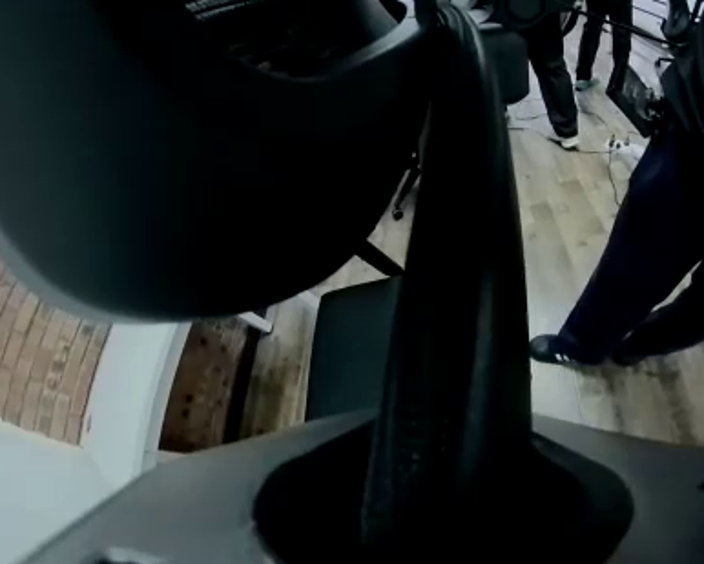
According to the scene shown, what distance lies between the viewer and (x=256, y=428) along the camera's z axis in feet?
4.586

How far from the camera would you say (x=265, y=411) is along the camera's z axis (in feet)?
4.645

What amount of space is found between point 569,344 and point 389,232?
3.611ft

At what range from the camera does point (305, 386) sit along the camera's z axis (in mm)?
1357

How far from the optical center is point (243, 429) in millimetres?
1435

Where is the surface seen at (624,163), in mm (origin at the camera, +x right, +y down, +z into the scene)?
(1350, -625, 880)

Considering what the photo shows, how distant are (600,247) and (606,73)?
1.726 meters

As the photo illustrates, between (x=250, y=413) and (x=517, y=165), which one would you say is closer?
(x=517, y=165)

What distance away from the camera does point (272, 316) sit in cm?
170.9

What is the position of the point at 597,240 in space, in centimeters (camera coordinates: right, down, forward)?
(101.1, -17.5, 84.3)

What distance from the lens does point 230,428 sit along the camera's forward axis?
4.610ft

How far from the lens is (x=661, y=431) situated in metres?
0.452

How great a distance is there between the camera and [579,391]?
0.678 metres

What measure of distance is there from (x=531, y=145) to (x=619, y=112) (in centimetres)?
69.3

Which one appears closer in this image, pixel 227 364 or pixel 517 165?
pixel 517 165

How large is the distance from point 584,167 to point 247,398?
2225mm

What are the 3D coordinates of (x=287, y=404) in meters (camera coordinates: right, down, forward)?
(-0.341, 0.604, 1.364)

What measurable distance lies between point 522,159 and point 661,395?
1354 millimetres

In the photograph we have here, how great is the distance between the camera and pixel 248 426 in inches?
56.12

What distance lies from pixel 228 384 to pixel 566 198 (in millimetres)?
1977
